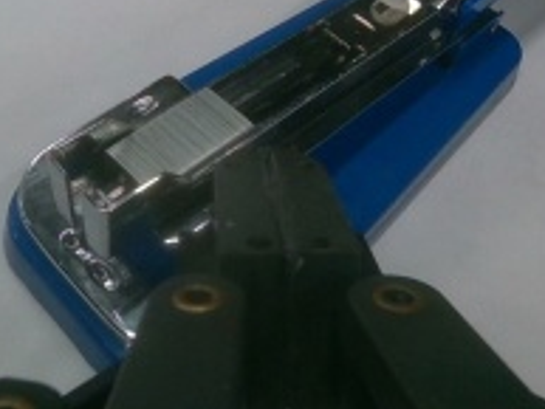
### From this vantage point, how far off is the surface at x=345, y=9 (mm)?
131 mm

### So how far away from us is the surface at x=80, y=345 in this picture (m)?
0.112 m

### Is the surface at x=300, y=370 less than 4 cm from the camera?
no

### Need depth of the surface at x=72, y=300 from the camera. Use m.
0.109 m

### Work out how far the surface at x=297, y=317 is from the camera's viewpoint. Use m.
0.077 m

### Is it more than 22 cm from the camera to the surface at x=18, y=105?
no

